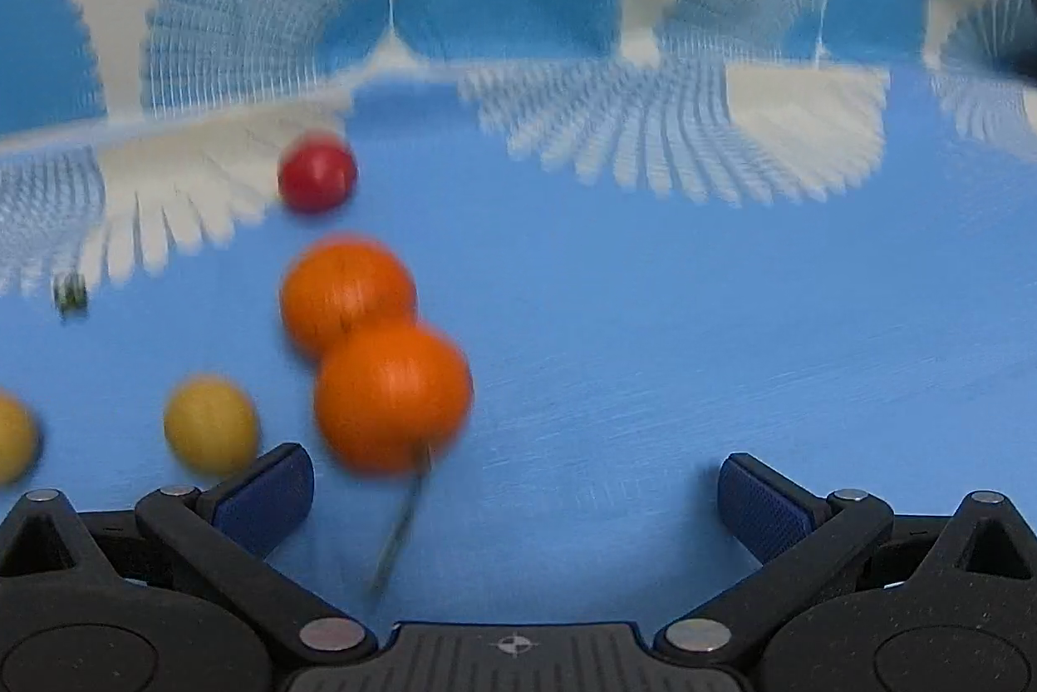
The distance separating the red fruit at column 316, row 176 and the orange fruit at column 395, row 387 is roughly 11.5 centimeters.
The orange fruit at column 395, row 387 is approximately 3.8 centimeters in width.
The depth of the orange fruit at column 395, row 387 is 13.5 centimeters.
